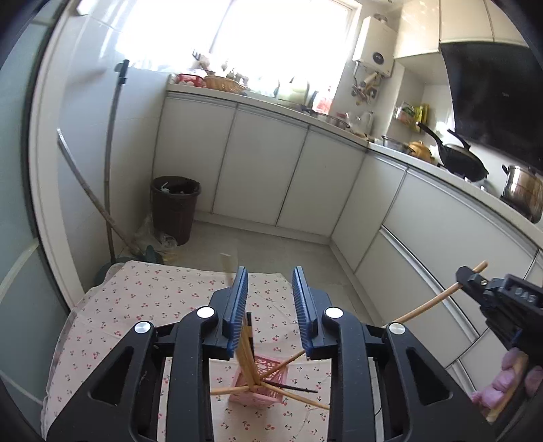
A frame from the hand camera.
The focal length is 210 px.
Input: The surface at (258, 293) and the pink holder @ (261, 381): which of them is farther from the lens? Answer in a sentence.
Output: My answer is the surface at (258, 293).
Input: Identify the one closer to the camera: the surface at (214, 374) or the surface at (389, 236). Tell me briefly.
Output: Looks like the surface at (214, 374).
Input: Find the distance between the pink holder @ (261, 381) and the surface at (206, 331). Tell me briefly.
Output: Somewhere around 0.271 metres.
Input: need distance the surface at (389, 236) to the surface at (329, 371)
Answer in a sentence.
Output: It's about 0.721 metres.
Input: Could you check which is nearer to the camera, the surface at (295, 236) or the surface at (329, 371)? Answer in a sentence.
Output: It looks like the surface at (329, 371) is nearer.
Input: Estimate how far the surface at (214, 374) lies from the surface at (259, 81) in the physical scene. Tell me briefly.
Output: Estimated: 1.743 metres.
Input: How far apart, point to point, are the surface at (258, 293) and the surface at (295, 236)? Tell me briefly.
Output: Around 0.877 metres.
